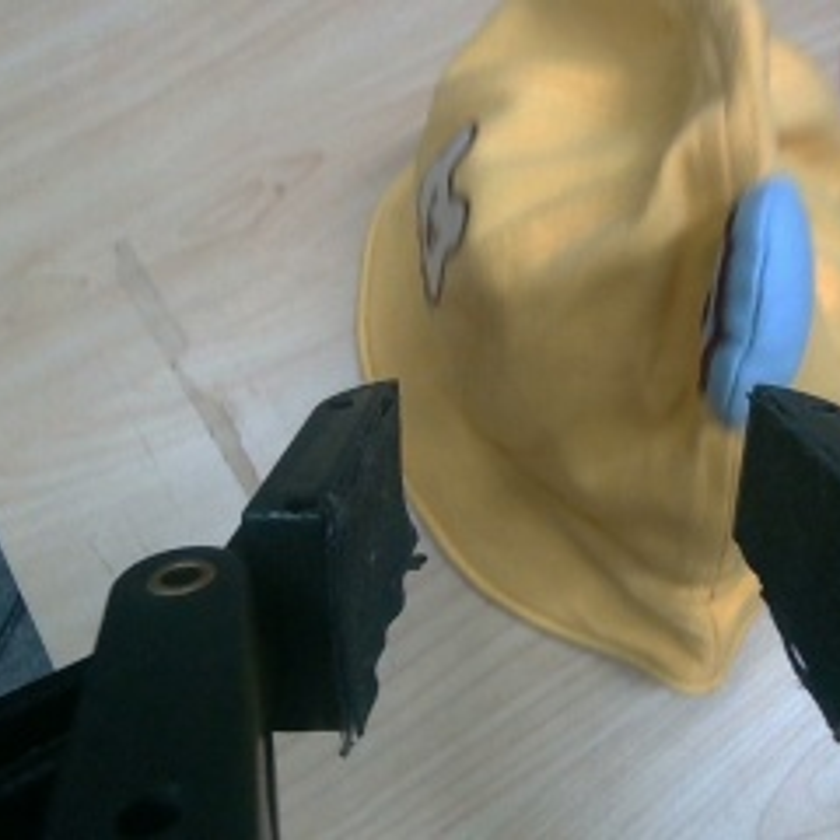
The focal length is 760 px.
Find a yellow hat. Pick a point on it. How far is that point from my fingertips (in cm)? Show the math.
Where the fingertips would meet: pixel (568, 471), depth ≈ 11.4 cm
Yellow hat: pixel (624, 110), depth ≈ 18.1 cm
Forward = object depth - fingertip depth = 18.1 - 11.4 = 6.7 cm
Right of the fingertips ≈ 1.9 cm
Down from the fingertips ≈ -8.2 cm
Straight-line distance = √(forward² + right² + down²) = √(6.7² + 1.9² + (-8.2)²) = 10.8 cm
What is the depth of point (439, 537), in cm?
24.6
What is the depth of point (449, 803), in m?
0.225
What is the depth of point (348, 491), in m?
0.079
